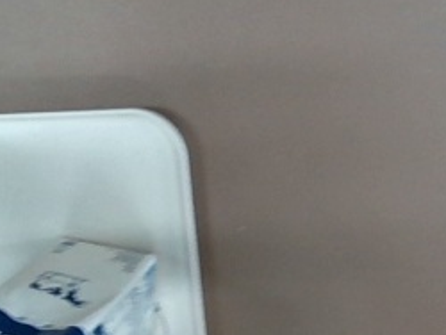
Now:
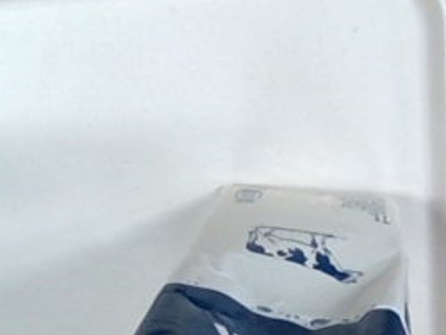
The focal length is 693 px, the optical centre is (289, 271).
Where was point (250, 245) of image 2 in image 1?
[33, 283]
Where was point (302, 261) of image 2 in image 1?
[57, 294]
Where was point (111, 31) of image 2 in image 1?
[0, 145]
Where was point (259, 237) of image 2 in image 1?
[42, 279]
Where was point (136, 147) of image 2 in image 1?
[15, 210]
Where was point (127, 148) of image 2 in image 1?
[10, 211]
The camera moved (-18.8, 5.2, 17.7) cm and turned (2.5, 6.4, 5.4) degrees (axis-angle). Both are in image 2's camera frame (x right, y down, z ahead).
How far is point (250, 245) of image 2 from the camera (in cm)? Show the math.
Match in image 1: (33, 283)
Lens distortion: small
Without the rotation = (33, 283) rotated by (-2.5, -6.4, -5.4) degrees = (-56, 344)
Parallax in x = -56 − 250 = -306 px
Pixels from centre = -56 − 289 = -345 px
Depth = (focal length × move right − pixels from centre × move ahead) ÷ parallax = (693 × (-18.8) − (-345) × 17.7) ÷ (-306) = (-13028.4 − (-6106.5)) ÷ (-306) = -6921.9 ÷ (-306) = 22.6 cm
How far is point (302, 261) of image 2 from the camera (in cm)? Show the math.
Match in image 1: (57, 294)
Lens distortion: small
Without the rotation = (57, 294) rotated by (-2.5, -6.4, -5.4) degrees = (-29, 353)
Parallax in x = -29 − 302 = -331 px
Pixels from centre = -29 − 289 = -318 px
Depth = (focal length × move right − pixels from centre × move ahead) ÷ parallax = (693 × (-18.8) − (-318) × 17.7) ÷ (-331) = (-13028.4 − (-5628.6)) ÷ (-331) = -7399.8 ÷ (-331) = 22.4 cm
